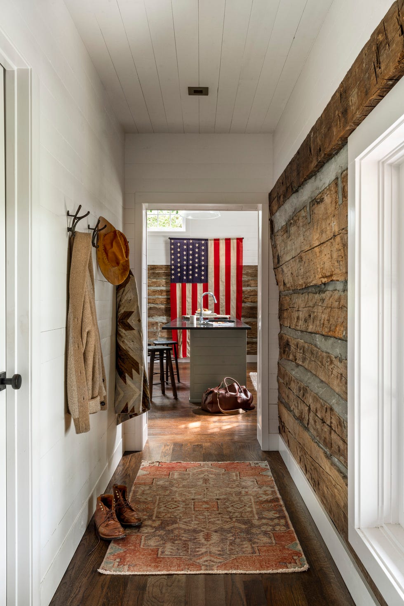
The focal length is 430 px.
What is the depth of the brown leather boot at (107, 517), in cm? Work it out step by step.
Opposite edges: (100, 495), (114, 539)
Real size ≈ 24.2 cm
Size in the image = sqrt((114 - 100)^2 + (539 - 495)^2) = 46 px
Depth = focal length * real size / size in the image = 430 * 24.2 / 46 = 226.2 cm
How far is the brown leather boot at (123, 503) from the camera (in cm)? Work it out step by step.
Opposite edges: (114, 484), (133, 526)
Real size ≈ 25.5 cm
Size in the image = sqrt((133 - 114)^2 + (526 - 484)^2) = 46 px
Depth = focal length * real size / size in the image = 430 * 25.5 / 46 = 238.4 cm
